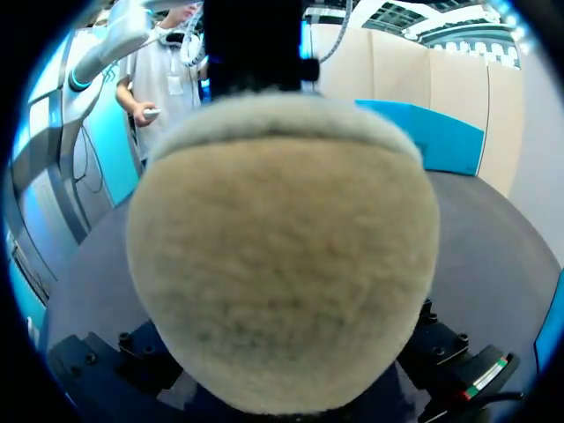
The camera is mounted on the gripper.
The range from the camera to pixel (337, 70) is 142.1 centimetres.
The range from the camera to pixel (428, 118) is 27.0 centimetres.
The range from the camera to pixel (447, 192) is 25.0 centimetres.
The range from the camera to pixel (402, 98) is 150.7 centimetres.
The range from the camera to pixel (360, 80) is 146.0 centimetres.
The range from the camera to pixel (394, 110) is 32.6 centimetres.
